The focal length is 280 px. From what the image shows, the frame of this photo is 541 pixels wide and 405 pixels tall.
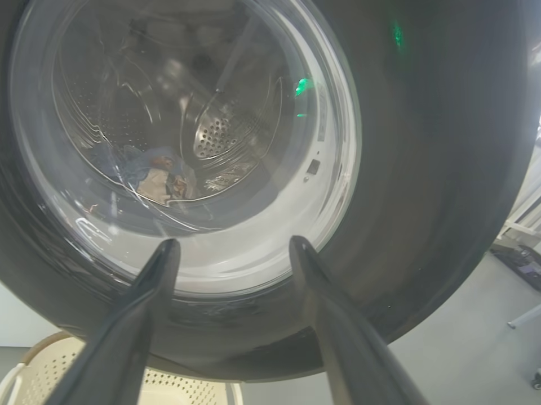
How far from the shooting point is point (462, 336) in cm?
100.7

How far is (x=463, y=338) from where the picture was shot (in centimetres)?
99.9

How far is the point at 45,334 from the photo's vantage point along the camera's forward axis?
400 millimetres

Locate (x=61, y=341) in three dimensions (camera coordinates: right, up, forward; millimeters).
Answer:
(-294, -198, 355)

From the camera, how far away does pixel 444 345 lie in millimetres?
929

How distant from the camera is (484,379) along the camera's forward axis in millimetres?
871

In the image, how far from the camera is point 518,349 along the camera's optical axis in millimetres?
1089

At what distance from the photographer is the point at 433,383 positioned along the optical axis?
0.770 meters

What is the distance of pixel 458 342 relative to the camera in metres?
0.971

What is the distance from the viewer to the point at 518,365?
1010 mm
